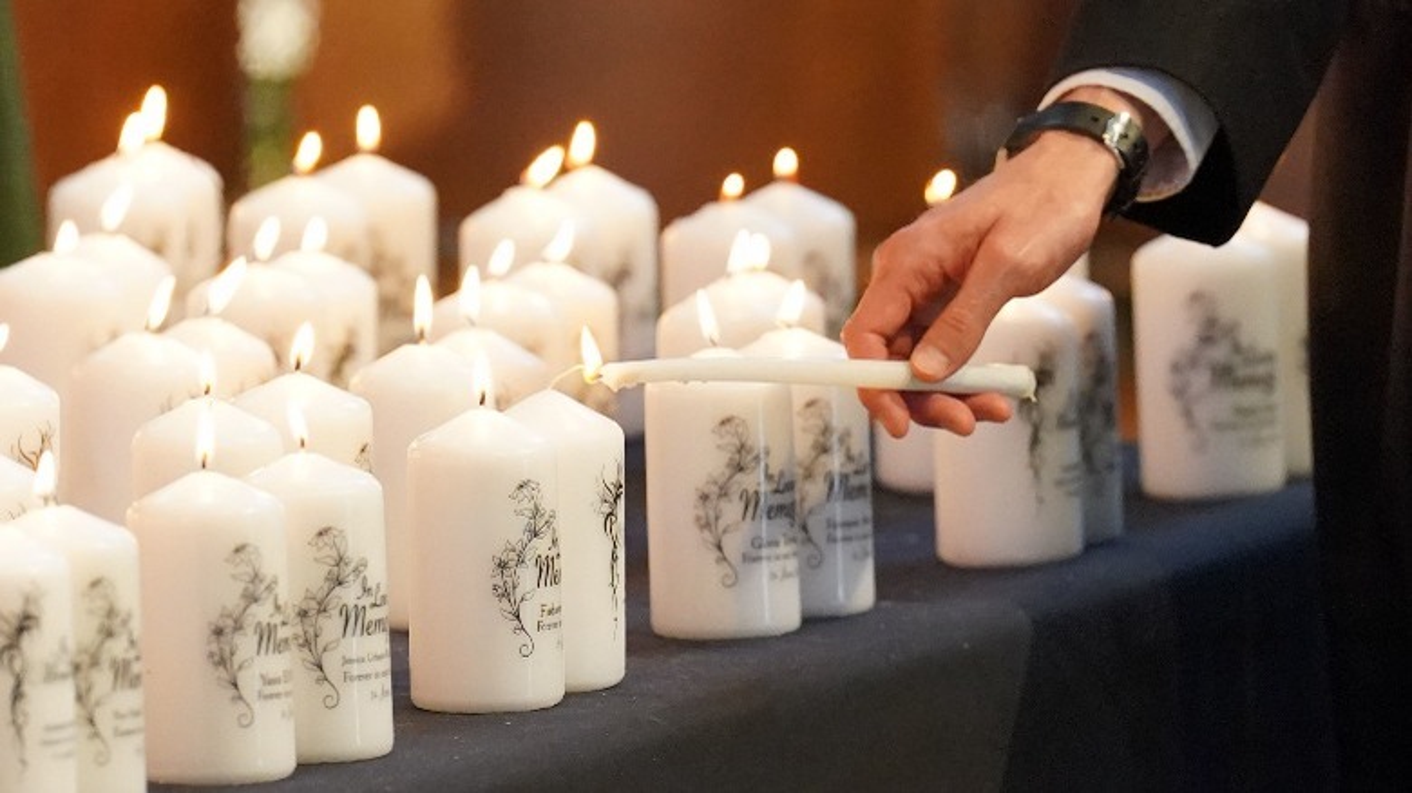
> More than 0.1 feet wide: is that true of the white shirt cuff?
yes
> narrower than 0.4 feet, the wristwatch?
yes
> What's the depth to the small white candle at (399, 422)? In feet, please. Round it.
6 feet
